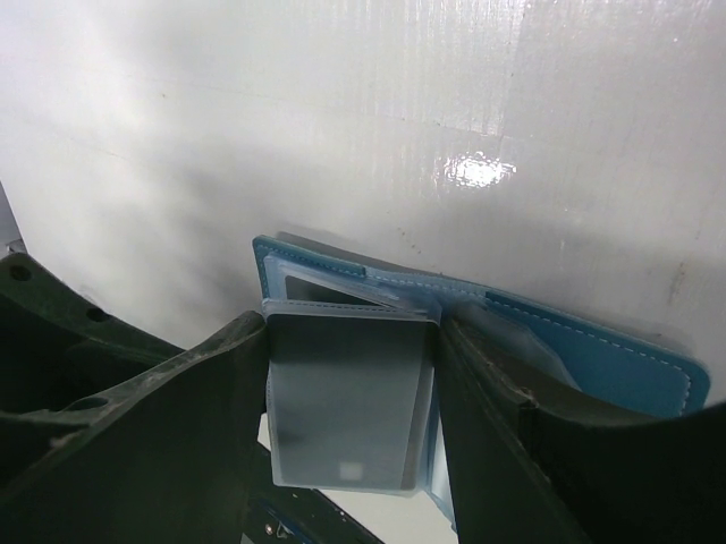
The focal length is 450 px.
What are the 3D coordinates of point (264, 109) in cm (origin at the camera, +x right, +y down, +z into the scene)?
(-3.8, -5.9, 16.6)

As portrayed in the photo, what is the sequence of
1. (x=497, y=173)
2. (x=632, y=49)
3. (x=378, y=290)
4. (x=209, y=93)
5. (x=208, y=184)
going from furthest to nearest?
(x=208, y=184) > (x=209, y=93) > (x=378, y=290) > (x=497, y=173) > (x=632, y=49)

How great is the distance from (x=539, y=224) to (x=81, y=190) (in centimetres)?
31.8

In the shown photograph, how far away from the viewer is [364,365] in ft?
0.45

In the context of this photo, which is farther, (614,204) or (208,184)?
(208,184)

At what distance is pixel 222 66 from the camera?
0.17 meters

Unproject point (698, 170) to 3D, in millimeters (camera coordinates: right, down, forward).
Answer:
(71, -21, 95)

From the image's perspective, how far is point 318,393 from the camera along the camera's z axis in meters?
0.14

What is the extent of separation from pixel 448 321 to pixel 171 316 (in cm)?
22.4

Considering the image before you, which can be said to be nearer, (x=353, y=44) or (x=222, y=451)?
(x=222, y=451)

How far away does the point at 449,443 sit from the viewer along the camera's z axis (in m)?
0.12

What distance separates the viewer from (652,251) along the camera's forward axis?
0.347 ft

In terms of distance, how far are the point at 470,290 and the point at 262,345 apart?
0.07 m

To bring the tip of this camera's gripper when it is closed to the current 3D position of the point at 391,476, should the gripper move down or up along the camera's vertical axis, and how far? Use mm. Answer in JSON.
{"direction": "down", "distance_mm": 56}

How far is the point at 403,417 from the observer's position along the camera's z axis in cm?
14.5

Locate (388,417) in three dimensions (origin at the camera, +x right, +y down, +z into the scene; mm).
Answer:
(7, 49, 146)

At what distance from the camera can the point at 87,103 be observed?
25.5 cm

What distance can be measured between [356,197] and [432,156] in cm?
3.4

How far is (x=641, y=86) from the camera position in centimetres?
9.5

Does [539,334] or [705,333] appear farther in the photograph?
[539,334]

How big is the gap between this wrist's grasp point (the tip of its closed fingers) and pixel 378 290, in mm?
13

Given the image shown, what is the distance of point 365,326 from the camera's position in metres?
0.13

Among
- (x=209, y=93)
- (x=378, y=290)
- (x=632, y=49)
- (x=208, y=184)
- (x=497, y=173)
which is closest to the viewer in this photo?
(x=632, y=49)

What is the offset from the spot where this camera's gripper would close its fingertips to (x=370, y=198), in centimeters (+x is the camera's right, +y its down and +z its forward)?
(0.4, -4.2, 0.2)

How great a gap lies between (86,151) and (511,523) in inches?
12.33

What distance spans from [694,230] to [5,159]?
504 mm

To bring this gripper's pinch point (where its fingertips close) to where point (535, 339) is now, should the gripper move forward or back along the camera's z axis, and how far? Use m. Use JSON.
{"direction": "back", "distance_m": 0.023}
